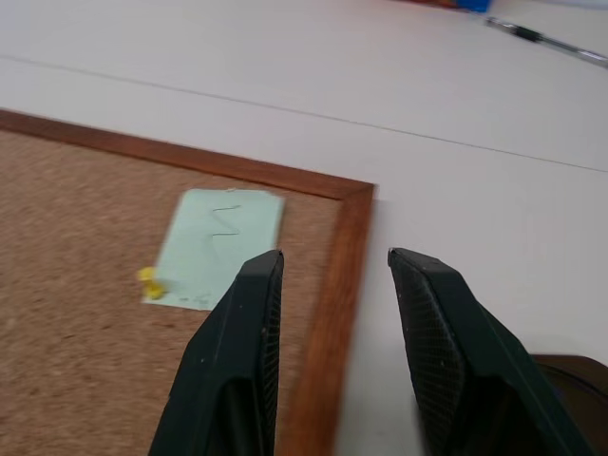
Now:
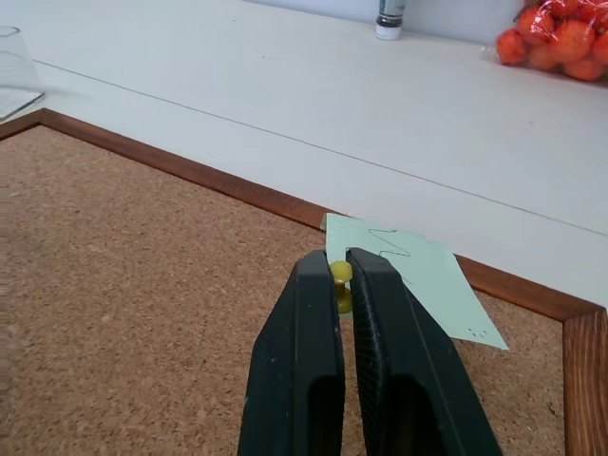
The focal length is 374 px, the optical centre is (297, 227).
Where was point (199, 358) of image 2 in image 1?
[15, 280]
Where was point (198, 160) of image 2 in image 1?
[21, 110]
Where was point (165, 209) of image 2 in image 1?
out of view
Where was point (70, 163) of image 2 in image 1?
out of view
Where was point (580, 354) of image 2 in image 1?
[347, 221]
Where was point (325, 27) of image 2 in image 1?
out of view
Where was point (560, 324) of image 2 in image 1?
[338, 202]
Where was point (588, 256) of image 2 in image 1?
[382, 149]
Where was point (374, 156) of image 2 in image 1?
[207, 87]
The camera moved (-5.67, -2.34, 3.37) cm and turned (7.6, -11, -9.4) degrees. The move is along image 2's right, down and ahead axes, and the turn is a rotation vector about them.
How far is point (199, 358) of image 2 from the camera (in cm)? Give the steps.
In image 1: (15, 280)
Lens distortion: small
With the camera's turn undone = (15, 280) rotated by (-7.6, 11, 9.4) degrees = (102, 285)
Shift in x = 102 − 199 = -97 px
Pixels from centre = 102 − 297 = -195 px
Depth = (focal length × move right − pixels from centre × move ahead) ÷ shift = (374 × (-5.67) − (-195) × 3.37) ÷ (-97) = (-2120.58 − (-657.15)) ÷ (-97) = -1463.43 ÷ (-97) = 15.1 cm
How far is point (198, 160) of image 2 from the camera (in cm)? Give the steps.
In image 1: (21, 110)
Lens distortion: small
With the camera's turn undone = (21, 110) rotated by (-7.6, 11, 9.4) degrees = (141, 140)
Shift in x = 141 − 198 = -57 px
Pixels from centre = 141 − 297 = -156 px
Depth = (focal length × move right − pixels from centre × move ahead) ÷ shift = (374 × (-5.67) − (-156) × 3.37) ÷ (-57) = (-2120.58 − (-525.72)) ÷ (-57) = -1594.86 ÷ (-57) = 28.0 cm
